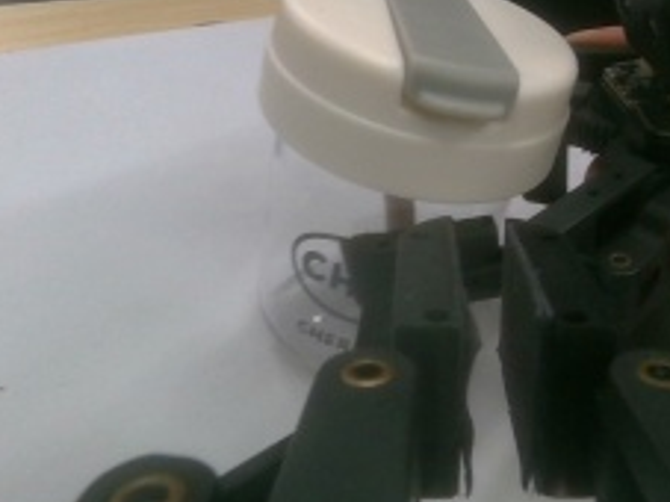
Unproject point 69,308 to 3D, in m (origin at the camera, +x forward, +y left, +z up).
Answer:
(0.224, 0.086, -0.019)

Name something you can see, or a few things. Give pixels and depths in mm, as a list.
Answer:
- jar (417, 87): 134 mm

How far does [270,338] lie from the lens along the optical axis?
0.227 m

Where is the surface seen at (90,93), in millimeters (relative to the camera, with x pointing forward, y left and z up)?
(328, 118, 78)

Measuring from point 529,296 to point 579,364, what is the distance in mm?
13

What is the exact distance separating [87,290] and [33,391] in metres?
0.042

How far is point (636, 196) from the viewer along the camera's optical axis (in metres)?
0.152

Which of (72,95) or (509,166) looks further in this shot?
(72,95)

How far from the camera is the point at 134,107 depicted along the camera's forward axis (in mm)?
325

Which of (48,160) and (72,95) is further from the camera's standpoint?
(72,95)

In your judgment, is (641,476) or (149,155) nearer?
(641,476)

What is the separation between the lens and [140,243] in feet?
0.828

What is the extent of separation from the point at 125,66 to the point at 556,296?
32.4cm

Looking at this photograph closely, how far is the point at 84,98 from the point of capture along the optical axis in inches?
12.72

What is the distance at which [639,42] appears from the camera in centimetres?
16.1

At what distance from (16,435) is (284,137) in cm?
11.1

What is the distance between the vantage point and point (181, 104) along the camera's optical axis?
13.20 inches

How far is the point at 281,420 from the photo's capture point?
7.97 inches
